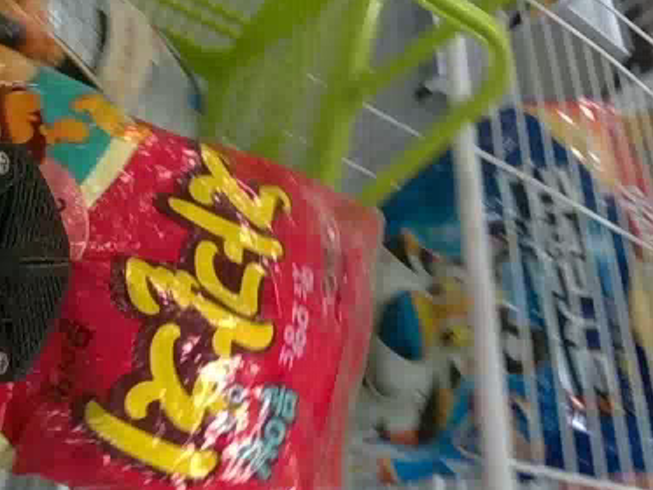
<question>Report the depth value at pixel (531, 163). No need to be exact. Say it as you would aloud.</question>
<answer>Four hundred ninety-eight millimetres</answer>
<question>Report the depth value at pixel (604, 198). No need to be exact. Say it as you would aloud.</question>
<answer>Four hundred ninety-five millimetres</answer>
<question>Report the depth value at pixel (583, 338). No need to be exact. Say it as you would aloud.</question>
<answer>Four hundred fifty-seven millimetres</answer>
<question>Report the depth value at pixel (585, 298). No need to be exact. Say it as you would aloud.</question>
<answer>Four hundred sixty-five millimetres</answer>
